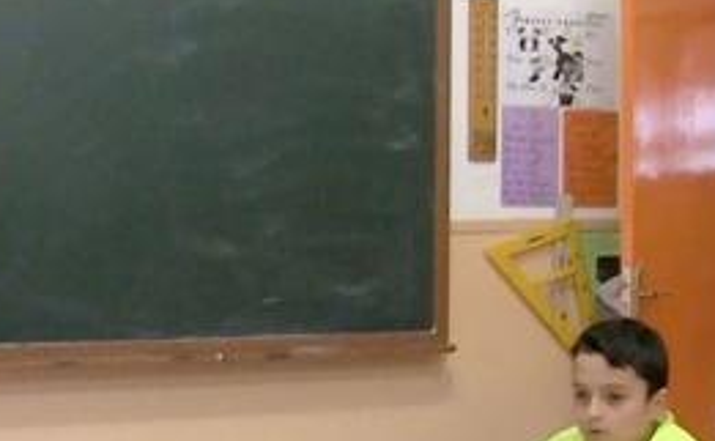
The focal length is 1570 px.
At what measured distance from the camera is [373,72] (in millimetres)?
4654

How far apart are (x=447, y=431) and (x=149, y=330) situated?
1.08 metres

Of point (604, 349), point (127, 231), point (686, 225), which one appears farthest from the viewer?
point (686, 225)

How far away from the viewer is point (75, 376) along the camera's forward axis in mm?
4207

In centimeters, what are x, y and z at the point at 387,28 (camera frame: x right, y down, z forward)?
(9, -57, 467)

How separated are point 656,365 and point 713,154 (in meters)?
2.28

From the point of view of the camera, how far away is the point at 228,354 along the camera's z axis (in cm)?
438

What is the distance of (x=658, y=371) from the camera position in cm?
295

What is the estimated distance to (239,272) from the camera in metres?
4.42

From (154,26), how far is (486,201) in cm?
124

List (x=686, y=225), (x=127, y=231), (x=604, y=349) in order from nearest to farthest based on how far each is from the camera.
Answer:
(x=604, y=349)
(x=127, y=231)
(x=686, y=225)

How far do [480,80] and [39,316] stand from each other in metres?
1.59

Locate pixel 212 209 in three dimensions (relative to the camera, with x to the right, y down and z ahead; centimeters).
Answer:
(-41, -3, 438)

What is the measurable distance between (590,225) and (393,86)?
88 centimetres

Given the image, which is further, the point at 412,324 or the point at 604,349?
the point at 412,324

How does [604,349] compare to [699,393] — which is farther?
[699,393]

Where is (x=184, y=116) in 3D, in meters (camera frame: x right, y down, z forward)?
(-0.48, -0.29, 4.34)

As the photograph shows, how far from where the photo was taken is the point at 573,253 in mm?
5072

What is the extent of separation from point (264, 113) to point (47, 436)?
110cm

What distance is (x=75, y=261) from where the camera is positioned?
4.17m

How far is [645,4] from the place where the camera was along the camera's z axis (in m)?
4.84

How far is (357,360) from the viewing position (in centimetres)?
466

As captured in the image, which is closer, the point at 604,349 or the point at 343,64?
the point at 604,349
